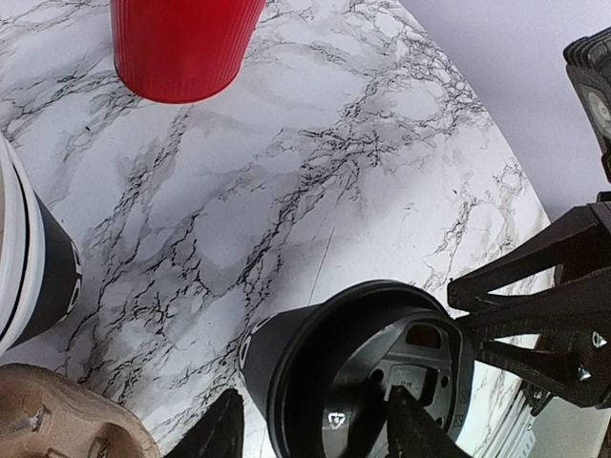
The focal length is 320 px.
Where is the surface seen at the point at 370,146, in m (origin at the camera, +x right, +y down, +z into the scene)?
(0.053, -0.079, 0.276)

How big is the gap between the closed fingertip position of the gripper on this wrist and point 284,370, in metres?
0.016

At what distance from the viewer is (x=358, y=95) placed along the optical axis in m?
0.285

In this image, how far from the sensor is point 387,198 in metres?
0.270

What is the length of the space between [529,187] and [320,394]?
46.5 centimetres

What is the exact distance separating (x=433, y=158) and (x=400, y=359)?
263 mm

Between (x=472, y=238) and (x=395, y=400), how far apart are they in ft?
0.895

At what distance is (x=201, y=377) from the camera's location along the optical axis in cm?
18.0

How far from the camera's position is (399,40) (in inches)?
13.44

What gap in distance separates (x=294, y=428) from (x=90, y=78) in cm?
25.8

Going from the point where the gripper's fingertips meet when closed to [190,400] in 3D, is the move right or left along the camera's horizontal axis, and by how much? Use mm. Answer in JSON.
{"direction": "left", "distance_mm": 76}

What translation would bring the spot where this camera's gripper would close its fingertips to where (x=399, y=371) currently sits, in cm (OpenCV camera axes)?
(2.8, -0.9, 0.4)

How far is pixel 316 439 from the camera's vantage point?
0.274 ft

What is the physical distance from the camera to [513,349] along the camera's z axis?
0.370 ft

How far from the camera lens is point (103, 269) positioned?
16.9 centimetres

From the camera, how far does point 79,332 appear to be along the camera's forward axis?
154mm

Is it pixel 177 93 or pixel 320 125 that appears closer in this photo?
pixel 177 93

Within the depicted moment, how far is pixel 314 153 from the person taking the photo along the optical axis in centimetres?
24.9

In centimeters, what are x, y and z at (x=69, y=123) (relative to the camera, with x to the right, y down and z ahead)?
(-16.9, -7.8, 17.2)

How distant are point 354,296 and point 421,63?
0.361 m

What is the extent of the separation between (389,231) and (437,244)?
0.193 feet

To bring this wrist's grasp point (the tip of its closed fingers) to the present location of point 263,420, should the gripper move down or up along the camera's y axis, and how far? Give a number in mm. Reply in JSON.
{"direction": "down", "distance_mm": 70}

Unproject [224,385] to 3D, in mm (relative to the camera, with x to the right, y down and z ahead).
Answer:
(-55, 95, 185)

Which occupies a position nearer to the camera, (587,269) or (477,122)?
(587,269)

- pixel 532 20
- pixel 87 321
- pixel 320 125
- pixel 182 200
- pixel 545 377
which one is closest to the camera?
pixel 545 377

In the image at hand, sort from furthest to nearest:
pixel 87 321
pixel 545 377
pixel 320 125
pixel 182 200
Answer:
pixel 320 125 → pixel 182 200 → pixel 87 321 → pixel 545 377
